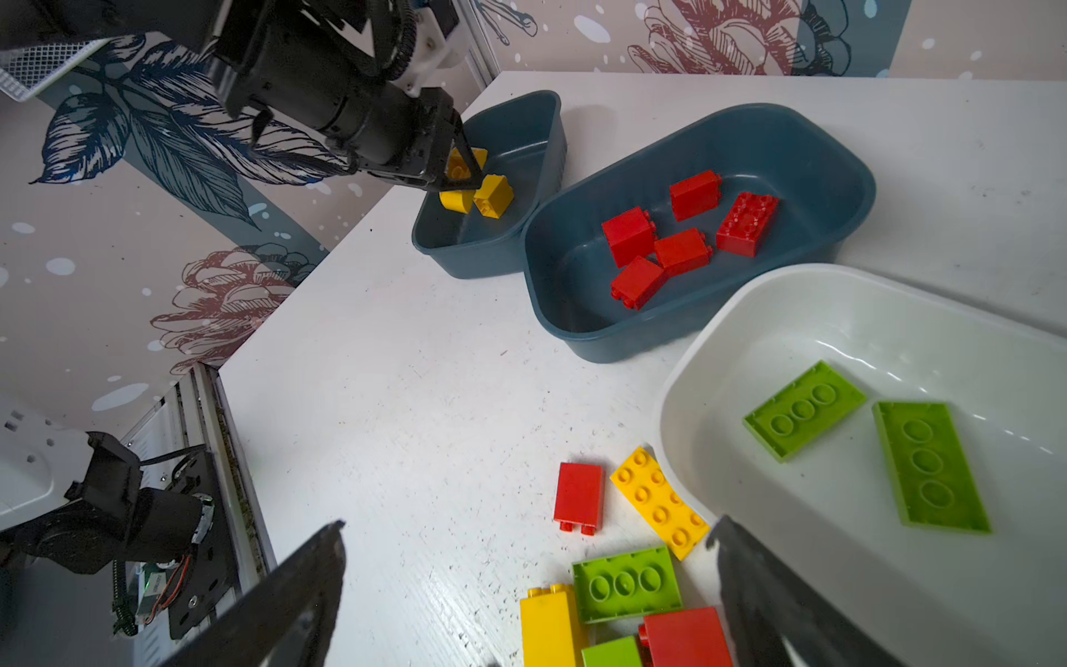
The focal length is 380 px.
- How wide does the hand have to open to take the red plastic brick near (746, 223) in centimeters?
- Probably around 3.4 centimeters.
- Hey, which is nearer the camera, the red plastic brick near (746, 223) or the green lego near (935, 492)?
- The green lego, I think.
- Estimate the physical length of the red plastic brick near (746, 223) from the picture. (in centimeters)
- Probably 5.2 centimeters.
